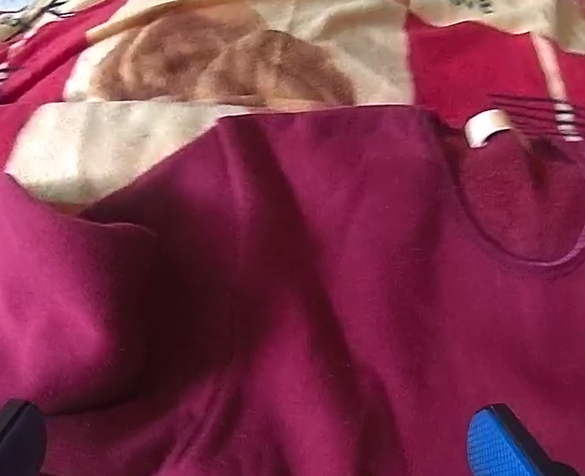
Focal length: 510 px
Need to know if pixel <322, 468> is further from the camera than pixel <187, 223>. True or false?

False

How far away from the viewer does pixel <431, 292> sit (mm)?

226

What depth does the camera see pixel <238, 206> at (mm)?

230

How far do you reckon pixel <15, 328> is from pixel <322, 468> (mm)?

139

Let me know the depth of pixel <15, 328>. In mm, please.

189

